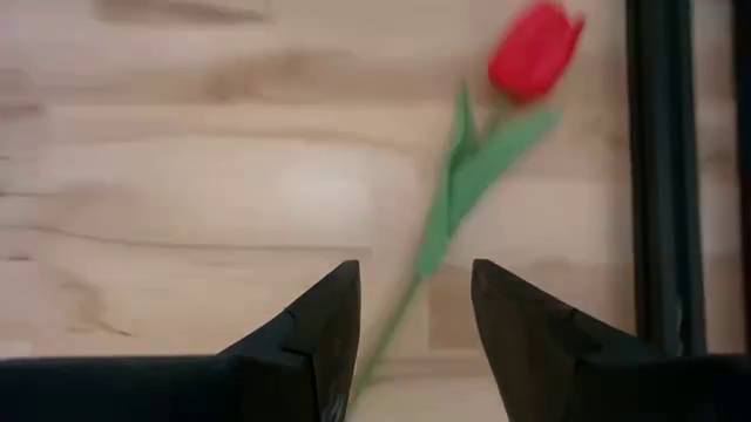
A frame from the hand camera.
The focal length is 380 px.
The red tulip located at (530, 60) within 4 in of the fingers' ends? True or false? false
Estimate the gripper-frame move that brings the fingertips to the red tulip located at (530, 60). right by 2.6 in, up by 2.4 in and forward by 4.4 in
